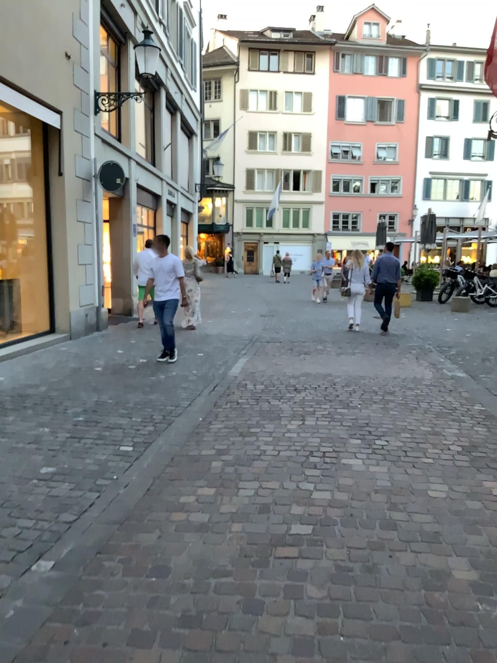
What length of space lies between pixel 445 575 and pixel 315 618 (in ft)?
2.17

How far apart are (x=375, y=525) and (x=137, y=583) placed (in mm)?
1215

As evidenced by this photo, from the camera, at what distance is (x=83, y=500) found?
125 inches

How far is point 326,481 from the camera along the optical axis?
339 centimetres

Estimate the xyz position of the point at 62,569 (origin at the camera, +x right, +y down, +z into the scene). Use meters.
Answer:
(-0.82, 1.09, 2.46)

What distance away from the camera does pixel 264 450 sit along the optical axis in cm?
396

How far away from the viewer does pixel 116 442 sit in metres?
4.14

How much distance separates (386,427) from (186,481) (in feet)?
6.01

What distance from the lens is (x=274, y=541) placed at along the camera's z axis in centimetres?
265

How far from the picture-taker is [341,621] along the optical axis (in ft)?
6.74

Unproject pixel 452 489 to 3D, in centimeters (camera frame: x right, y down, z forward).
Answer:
(121, 97, 326)

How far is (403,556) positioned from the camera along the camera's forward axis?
251cm

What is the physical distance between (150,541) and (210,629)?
0.73 meters

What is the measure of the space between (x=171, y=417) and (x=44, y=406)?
1.17m

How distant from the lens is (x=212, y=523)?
2.86 metres

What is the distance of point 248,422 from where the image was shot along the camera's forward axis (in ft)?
15.4

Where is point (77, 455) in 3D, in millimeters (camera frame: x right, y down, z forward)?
(-1179, 914, 3850)
